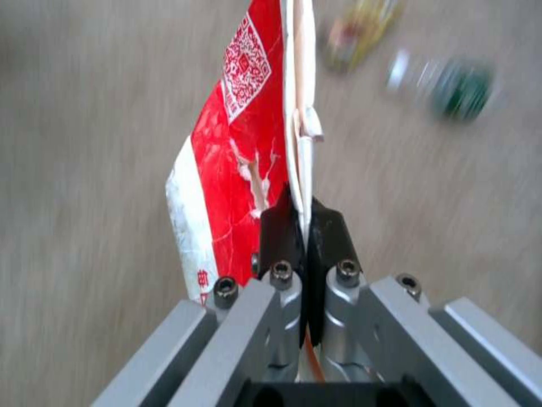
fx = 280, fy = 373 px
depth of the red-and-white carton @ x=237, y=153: 7 inches
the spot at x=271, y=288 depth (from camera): 3 inches
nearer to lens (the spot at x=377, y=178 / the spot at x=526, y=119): The spot at x=377, y=178
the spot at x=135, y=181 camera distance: 13 inches
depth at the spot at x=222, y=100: 7 inches
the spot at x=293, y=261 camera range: 4 inches
